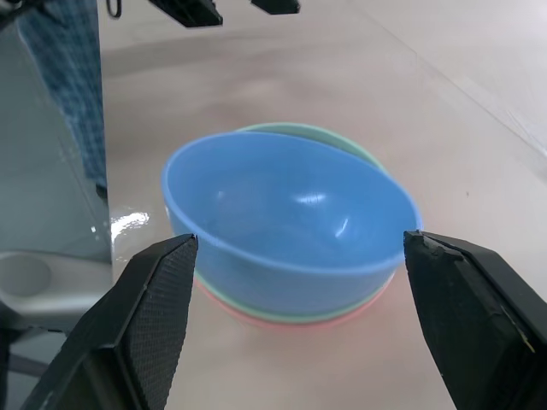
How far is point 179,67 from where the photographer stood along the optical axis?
0.390m

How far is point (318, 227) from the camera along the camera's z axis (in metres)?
0.228

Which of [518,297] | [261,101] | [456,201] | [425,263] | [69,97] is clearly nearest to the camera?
[518,297]

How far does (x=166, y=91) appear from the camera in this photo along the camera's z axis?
36.3 cm

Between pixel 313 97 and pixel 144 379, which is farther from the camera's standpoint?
pixel 313 97

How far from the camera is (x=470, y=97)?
0.365m

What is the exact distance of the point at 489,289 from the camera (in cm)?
6.5

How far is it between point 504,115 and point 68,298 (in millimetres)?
522

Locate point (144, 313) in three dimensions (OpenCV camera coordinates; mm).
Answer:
(-24, 20, 63)

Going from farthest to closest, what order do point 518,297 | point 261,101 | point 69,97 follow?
1. point 69,97
2. point 261,101
3. point 518,297

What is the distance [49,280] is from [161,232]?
23.9cm

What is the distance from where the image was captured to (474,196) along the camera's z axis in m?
0.277

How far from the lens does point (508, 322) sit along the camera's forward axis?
0.059 m

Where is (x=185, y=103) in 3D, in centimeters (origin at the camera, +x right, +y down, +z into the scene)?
(-9.0, -10.8, 35.0)

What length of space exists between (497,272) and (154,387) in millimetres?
72

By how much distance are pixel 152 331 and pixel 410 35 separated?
1.672ft

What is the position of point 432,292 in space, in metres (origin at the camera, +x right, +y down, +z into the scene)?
(0.039, 0.021, 0.082)

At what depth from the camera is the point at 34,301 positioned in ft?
1.235

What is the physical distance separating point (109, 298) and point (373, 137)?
0.979ft

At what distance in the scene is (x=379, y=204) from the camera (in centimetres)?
20.5

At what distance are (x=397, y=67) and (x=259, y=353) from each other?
368 millimetres

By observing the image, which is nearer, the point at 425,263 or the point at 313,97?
the point at 425,263

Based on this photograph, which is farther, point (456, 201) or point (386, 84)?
point (386, 84)
